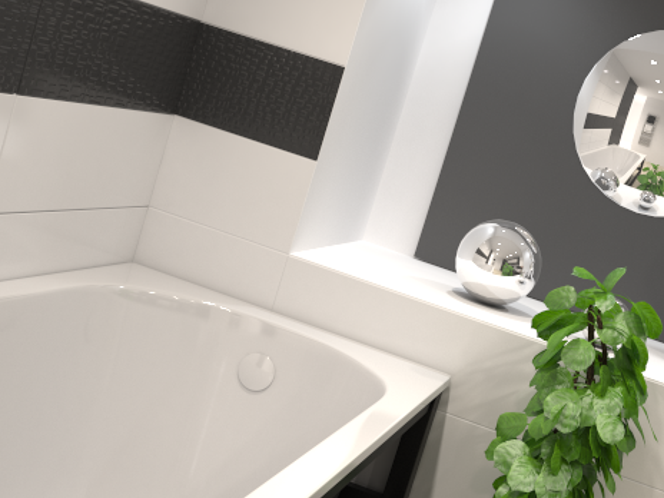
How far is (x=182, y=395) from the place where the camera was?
3545mm

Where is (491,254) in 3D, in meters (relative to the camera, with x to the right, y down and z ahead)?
(0.47, 0.01, 3.72)

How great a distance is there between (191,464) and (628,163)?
1737mm

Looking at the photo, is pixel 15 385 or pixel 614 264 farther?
pixel 614 264

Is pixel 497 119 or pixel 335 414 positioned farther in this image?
pixel 497 119

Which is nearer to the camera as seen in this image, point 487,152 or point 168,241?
point 168,241

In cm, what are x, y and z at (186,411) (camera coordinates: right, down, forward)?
(-40, 45, 355)

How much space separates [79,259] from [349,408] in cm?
83

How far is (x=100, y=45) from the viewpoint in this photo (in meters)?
3.17

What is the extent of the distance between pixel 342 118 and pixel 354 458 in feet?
4.82

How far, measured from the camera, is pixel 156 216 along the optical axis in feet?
12.4

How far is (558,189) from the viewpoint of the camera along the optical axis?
425 centimetres

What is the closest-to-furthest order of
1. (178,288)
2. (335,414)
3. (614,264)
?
1. (335,414)
2. (178,288)
3. (614,264)

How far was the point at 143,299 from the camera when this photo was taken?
3474mm

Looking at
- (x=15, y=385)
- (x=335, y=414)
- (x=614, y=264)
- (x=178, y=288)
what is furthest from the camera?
(x=614, y=264)

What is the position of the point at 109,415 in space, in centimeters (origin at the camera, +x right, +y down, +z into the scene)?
(-60, 45, 347)

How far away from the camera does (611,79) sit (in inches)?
164

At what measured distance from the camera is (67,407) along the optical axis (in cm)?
335

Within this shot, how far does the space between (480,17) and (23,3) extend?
1.95 metres

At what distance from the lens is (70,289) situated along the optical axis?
3245 mm

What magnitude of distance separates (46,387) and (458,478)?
1162mm

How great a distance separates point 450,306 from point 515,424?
442mm

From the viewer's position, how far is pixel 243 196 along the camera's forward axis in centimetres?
369
